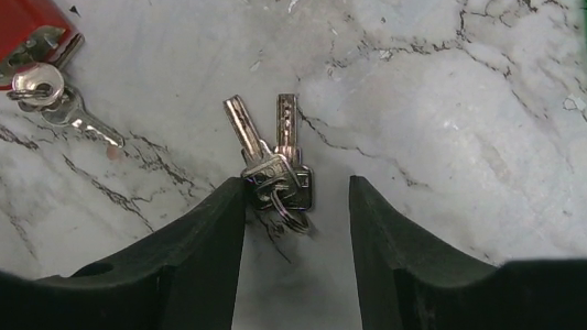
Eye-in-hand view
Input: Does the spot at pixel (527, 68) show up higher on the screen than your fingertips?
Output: Yes
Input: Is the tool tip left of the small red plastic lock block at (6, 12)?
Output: No
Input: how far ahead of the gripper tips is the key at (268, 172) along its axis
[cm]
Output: 0.6 centimeters
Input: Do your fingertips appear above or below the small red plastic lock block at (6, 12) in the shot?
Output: Below
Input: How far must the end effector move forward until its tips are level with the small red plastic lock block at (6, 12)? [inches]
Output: 1.3 inches
